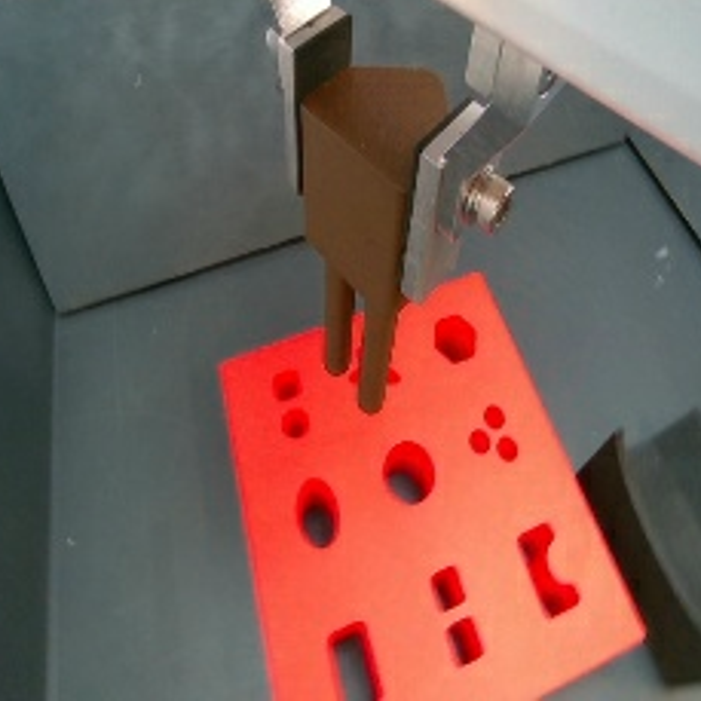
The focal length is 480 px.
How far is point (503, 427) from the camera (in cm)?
35.7
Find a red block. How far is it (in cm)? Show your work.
Location: (497, 577)
Endpoints: (254, 573), (567, 464)
Size in pixels = √((567 - 254)² + (573 - 464)²) = 331 px
Physical size ≈ 22.6 cm
Depth = focal length × physical size / size in pixels = 480 × 22.6 / 331 = 32.8 cm
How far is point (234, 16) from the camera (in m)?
0.434
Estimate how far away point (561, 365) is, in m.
0.434
